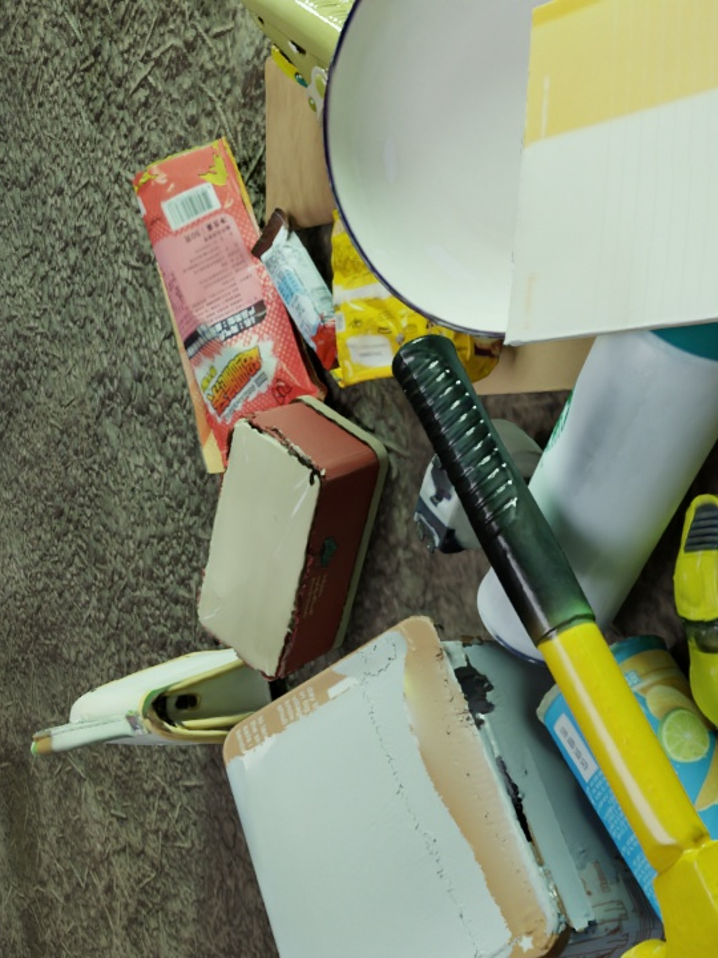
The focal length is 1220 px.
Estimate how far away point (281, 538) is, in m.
0.74
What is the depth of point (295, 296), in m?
0.77
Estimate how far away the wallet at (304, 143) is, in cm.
77.0
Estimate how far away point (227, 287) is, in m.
0.81
